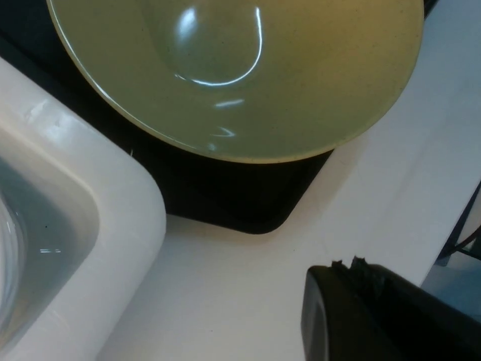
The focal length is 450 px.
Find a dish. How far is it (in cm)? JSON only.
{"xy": [252, 80], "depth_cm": 32.4}
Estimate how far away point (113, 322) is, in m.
0.15
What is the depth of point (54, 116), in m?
0.16
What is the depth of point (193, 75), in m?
0.32
